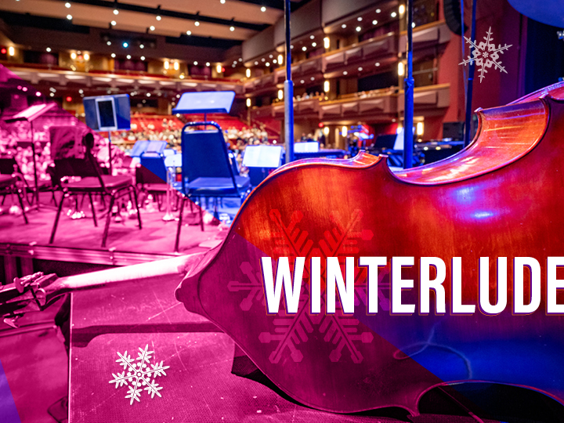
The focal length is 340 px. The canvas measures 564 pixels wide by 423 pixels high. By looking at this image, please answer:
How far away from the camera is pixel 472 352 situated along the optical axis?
2.58ft

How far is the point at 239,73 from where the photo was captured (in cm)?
2725

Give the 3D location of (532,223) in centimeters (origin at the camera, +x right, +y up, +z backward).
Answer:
(53, -3, -77)

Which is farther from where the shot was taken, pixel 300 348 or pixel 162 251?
pixel 162 251

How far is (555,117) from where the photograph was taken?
76 centimetres

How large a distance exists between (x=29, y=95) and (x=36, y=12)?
447cm

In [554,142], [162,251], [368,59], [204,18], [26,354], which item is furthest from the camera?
[204,18]

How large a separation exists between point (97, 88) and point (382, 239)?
81.7 feet

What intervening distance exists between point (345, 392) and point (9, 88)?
19.8 m

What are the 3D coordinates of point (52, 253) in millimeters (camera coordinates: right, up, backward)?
(-1650, -300, -2286)

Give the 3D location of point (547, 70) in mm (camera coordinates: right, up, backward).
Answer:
(2957, 1581, -4062)

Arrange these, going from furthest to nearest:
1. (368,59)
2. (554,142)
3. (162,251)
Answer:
(368,59)
(162,251)
(554,142)

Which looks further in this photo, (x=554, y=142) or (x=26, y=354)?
(x=26, y=354)

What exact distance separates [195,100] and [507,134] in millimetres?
1963

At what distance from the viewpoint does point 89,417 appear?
863 mm

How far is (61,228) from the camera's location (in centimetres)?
295

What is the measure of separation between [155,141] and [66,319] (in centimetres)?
322

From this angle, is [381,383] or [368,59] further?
[368,59]

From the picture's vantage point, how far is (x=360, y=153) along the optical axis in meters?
0.89

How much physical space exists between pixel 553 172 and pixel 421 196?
268mm

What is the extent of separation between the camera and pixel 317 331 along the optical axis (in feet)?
2.67

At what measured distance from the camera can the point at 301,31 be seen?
1796 centimetres

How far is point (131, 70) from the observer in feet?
79.5
